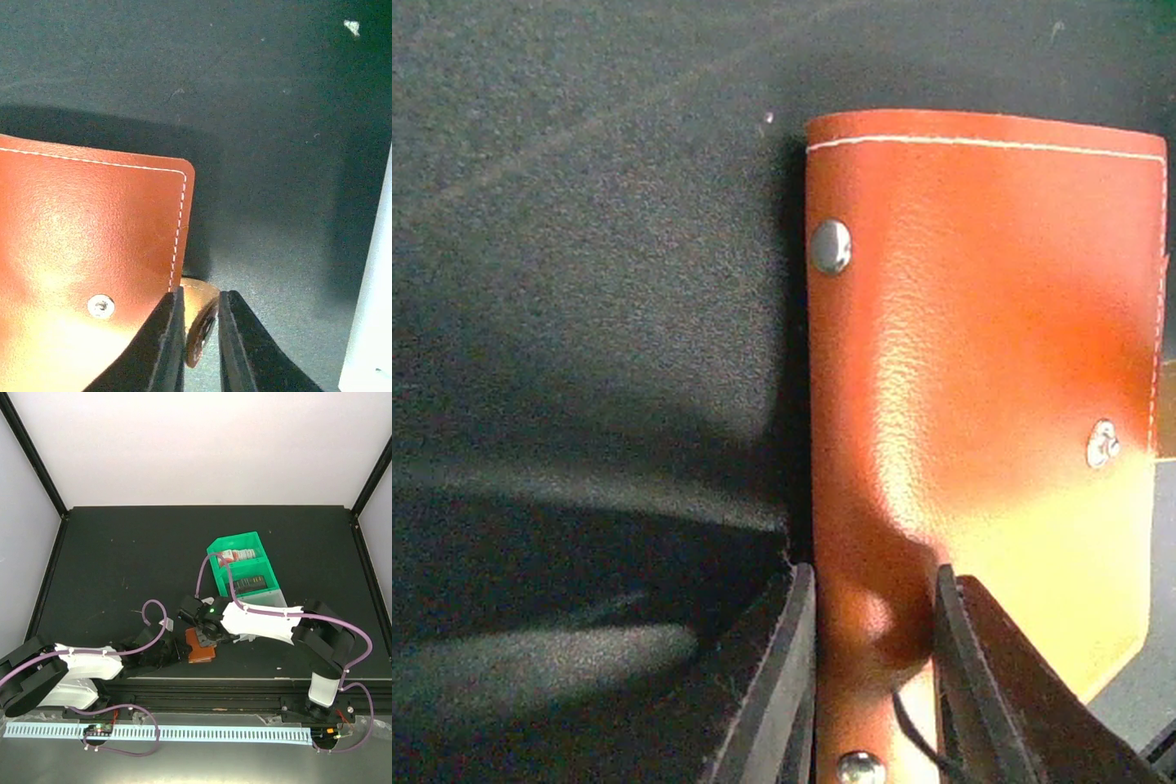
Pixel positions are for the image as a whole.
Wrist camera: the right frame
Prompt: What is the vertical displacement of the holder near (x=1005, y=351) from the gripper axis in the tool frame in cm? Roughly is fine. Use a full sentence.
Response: Seen from the wrist camera, the holder near (x=1005, y=351) sits off the gripper axis vertically, at 3 centimeters up.

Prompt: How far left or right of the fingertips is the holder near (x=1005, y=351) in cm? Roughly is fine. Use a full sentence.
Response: Seen from the wrist camera, the holder near (x=1005, y=351) is offset from the fingertips by 2 centimeters right.

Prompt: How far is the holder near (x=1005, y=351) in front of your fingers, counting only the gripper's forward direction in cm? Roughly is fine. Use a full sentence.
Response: For the fingertips to be even with the holder near (x=1005, y=351), the arm must advance 2 centimeters.

